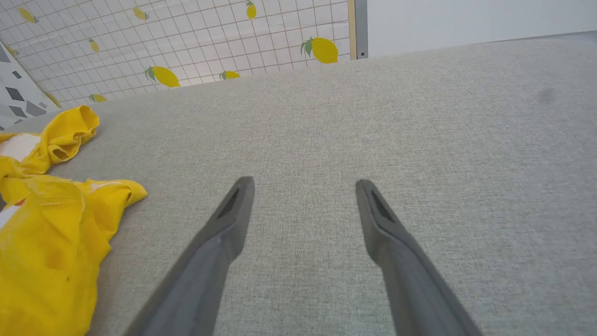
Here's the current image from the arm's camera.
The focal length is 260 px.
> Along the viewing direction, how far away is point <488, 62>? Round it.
29 centimetres
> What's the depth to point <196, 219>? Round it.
19 centimetres
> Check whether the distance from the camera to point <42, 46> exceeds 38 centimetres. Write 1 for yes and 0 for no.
1
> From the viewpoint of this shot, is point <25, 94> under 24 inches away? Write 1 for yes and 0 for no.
0
